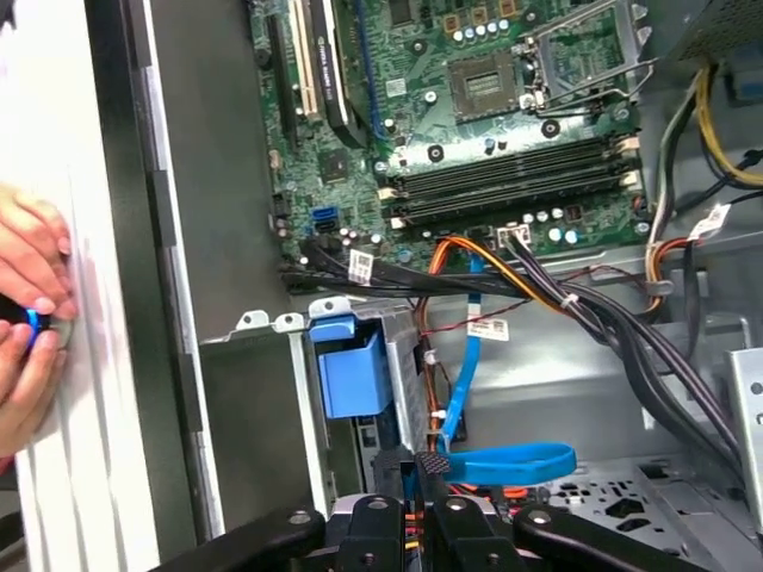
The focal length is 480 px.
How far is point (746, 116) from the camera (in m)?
0.29
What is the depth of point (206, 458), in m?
0.19
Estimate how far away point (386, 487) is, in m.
0.14
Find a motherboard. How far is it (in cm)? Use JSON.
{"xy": [427, 119], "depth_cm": 32.2}
